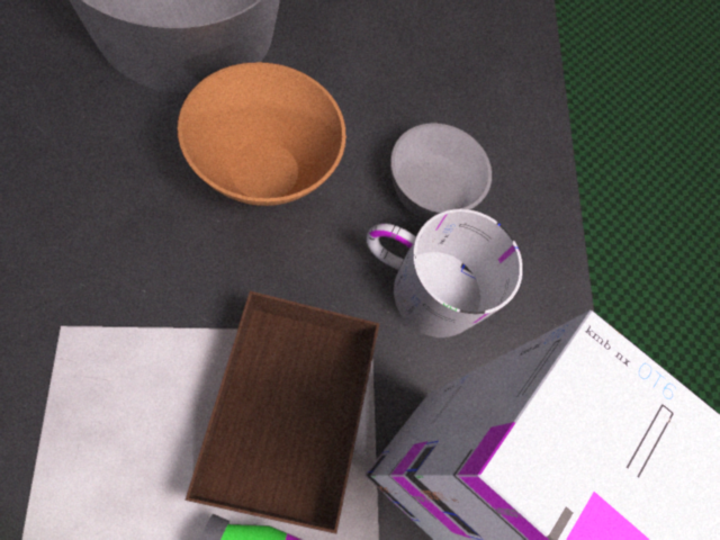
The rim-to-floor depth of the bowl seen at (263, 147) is 65 millimeters.
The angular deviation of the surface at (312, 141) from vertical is 30°.
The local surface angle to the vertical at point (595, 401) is 90°.
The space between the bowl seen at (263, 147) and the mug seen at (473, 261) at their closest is 54 millimeters.
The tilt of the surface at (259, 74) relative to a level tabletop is 71°.
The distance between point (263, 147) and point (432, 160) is 165 millimeters.
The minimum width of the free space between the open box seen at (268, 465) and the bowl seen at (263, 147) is 69 millimeters.
